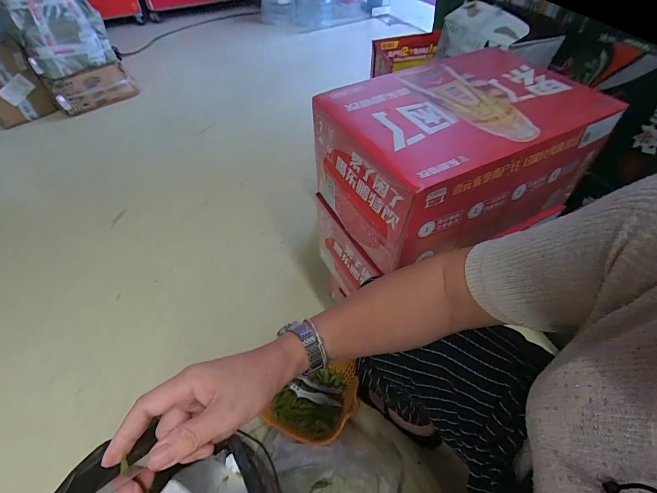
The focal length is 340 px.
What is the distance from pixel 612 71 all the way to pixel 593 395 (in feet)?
1.914

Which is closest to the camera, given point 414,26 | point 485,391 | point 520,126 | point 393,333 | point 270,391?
point 270,391

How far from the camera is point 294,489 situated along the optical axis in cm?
61.6

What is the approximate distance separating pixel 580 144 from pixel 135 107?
178.3 cm

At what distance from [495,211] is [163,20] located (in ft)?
8.850

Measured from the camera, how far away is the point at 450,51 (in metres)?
0.748

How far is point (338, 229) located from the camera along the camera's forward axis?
624mm

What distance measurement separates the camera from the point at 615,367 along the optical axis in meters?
0.226

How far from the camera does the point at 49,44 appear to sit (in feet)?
4.618

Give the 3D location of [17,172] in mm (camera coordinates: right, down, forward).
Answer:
(-1468, -348, 1596)

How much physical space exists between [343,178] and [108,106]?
163.8 cm

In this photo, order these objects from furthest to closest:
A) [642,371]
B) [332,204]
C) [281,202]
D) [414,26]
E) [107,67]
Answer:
[414,26] > [107,67] > [281,202] > [332,204] > [642,371]

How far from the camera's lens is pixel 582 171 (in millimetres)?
552

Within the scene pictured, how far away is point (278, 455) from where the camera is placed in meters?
0.643

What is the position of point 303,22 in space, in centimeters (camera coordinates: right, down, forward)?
(-15.1, -137.5, 207.7)

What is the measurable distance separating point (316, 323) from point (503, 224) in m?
0.372

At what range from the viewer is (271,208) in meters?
1.129

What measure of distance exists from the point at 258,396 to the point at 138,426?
0.096m

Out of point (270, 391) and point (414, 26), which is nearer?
point (270, 391)

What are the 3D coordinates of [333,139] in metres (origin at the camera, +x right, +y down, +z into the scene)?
(0.007, -0.165, 0.522)

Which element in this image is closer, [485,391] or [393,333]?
[393,333]

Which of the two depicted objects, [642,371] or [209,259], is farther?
[209,259]

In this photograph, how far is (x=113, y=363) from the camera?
0.896 metres
